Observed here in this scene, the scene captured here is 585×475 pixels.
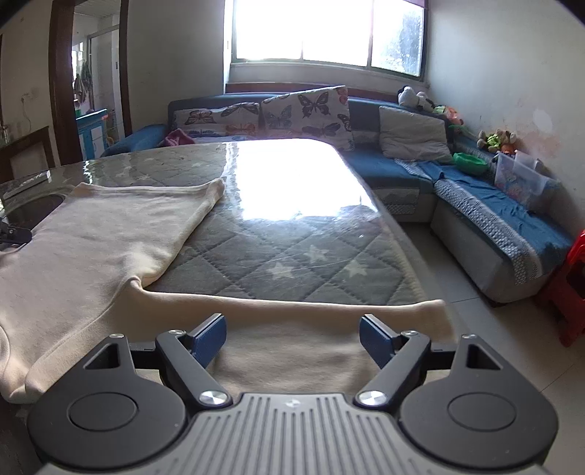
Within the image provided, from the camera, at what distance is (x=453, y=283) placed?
1202mm

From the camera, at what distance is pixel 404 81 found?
2294mm

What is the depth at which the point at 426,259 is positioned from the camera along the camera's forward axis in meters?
1.356

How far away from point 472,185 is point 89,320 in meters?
1.799

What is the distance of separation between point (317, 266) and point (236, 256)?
0.073 metres

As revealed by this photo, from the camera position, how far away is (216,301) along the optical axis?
0.587 feet

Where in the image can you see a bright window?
(329,33)

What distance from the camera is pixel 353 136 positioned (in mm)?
1863

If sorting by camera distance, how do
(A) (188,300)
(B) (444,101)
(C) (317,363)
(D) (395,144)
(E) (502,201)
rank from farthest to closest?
(B) (444,101) → (D) (395,144) → (E) (502,201) → (A) (188,300) → (C) (317,363)

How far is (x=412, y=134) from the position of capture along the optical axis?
1.775 meters

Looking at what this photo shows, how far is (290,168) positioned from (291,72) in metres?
2.368

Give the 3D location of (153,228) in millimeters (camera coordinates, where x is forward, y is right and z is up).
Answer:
(265, -150, 27)

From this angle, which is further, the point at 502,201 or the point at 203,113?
the point at 203,113

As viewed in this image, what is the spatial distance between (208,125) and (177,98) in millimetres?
447

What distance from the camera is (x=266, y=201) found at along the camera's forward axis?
33.4 cm

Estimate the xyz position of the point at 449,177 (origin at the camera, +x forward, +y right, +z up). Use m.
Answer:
(1.432, 0.958, 0.467)

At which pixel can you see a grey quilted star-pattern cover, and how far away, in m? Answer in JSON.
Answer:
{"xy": [292, 255], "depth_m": 0.246}

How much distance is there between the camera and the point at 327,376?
0.147 metres

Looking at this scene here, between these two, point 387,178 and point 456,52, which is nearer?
point 387,178
